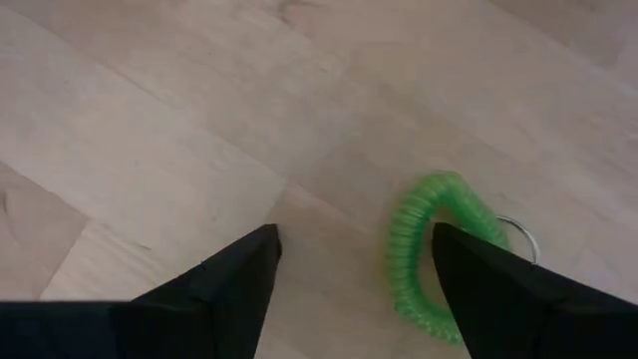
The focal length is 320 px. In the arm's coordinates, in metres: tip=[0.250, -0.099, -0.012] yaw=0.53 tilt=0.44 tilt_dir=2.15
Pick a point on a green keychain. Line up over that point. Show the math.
Green keychain: at (405, 239)
Going straight down, the gripper lands at: (351, 236)
Gap right in the image: about 0.018 m
Gap up in the image: about 0.000 m
Image right, in the arm's axes = (cos(yaw), sin(yaw)) = (cos(0.53), sin(0.53)) = (0.863, 0.506)
Image up, in the arm's axes = (-sin(yaw), cos(yaw)) = (-0.506, 0.863)
Move = gap right * image right + gap up * image up = 0.018 * (0.863, 0.506) + 0.000 * (-0.506, 0.863) = (0.016, 0.009) m
Target = tip + move = (0.250, -0.099) + (0.016, 0.009) = (0.266, -0.090) m
Distance to move = sqrt(0.016^2 + 0.009^2) = 0.018 m
Already lined up (within 0.02 m)? 0.018 < 0.02, so yes
